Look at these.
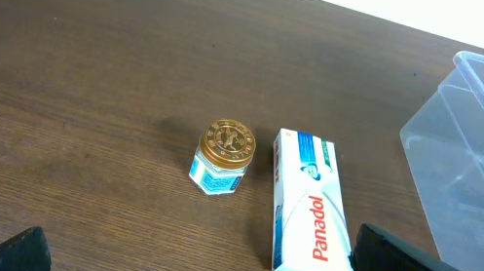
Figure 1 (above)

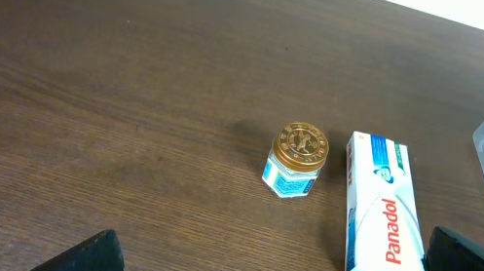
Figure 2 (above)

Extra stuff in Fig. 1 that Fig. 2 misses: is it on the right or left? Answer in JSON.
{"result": "right"}

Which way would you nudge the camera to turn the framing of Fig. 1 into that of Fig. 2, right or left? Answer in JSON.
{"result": "left"}

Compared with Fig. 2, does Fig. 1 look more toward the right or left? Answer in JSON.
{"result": "right"}

